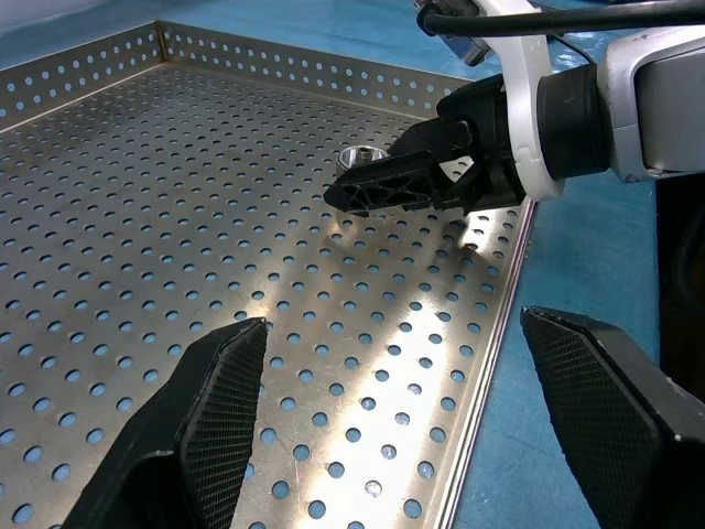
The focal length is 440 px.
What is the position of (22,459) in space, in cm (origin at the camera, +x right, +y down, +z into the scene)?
(-12.9, 7.5, 16.8)

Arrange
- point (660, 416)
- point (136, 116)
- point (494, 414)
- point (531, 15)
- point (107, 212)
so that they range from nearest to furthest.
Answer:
point (660, 416) → point (531, 15) → point (494, 414) → point (107, 212) → point (136, 116)

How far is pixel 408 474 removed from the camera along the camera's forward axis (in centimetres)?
16.8

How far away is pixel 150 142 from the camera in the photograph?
1.052 feet

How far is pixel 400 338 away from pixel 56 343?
0.163 meters

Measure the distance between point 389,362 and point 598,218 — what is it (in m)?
0.182

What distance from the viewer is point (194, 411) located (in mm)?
66

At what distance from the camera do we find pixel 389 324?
216 millimetres

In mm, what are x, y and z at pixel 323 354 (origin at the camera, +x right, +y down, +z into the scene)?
(-14, 41, 205)

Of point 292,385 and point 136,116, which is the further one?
point 136,116

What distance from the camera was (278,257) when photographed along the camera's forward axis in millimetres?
247

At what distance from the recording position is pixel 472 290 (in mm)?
234

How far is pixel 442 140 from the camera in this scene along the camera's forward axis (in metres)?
0.217

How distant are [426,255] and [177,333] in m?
0.140

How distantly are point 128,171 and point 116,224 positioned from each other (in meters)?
0.057

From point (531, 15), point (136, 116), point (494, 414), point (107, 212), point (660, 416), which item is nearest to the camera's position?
point (660, 416)

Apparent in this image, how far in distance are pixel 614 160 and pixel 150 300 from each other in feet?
0.752

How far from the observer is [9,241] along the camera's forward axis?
0.822 feet

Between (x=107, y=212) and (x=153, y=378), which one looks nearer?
(x=153, y=378)

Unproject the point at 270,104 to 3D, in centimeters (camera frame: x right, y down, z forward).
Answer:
(-7.1, -14.2, 37.6)

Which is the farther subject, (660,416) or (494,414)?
(494,414)

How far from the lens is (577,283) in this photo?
24.2 centimetres

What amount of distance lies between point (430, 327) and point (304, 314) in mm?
63
